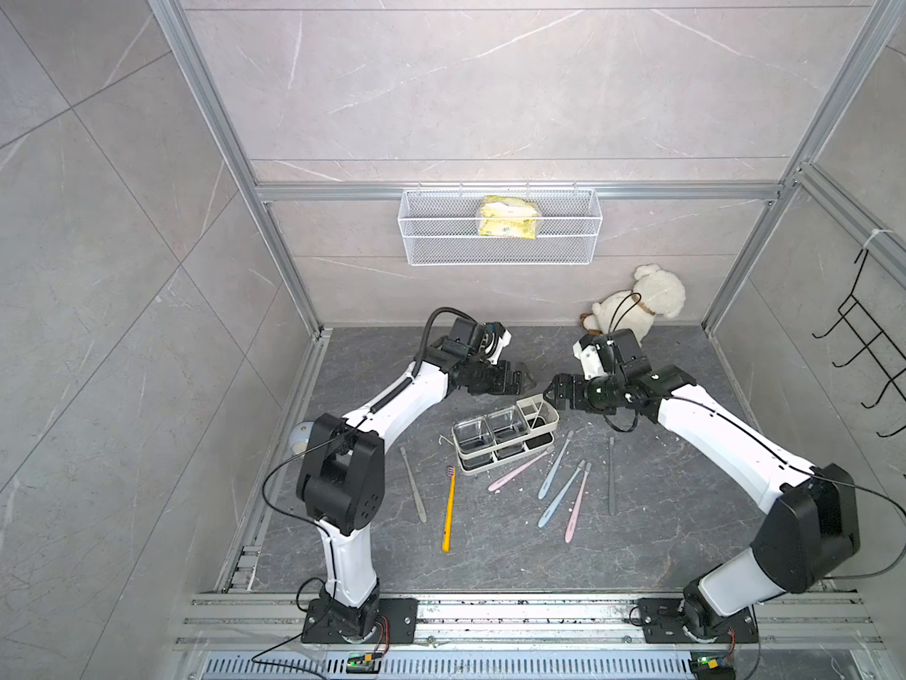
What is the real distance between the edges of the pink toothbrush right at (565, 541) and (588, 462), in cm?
17.8
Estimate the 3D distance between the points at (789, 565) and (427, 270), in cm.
95.8
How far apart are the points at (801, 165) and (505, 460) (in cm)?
89.9
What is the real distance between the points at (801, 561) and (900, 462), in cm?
46.2
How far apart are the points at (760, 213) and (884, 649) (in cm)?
90.2
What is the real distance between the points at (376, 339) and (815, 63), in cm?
114.1
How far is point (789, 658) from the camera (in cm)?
71.9
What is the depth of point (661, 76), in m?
0.784
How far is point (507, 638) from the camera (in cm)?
74.4
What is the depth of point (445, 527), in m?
0.858
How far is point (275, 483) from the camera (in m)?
0.946
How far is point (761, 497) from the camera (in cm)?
46.9
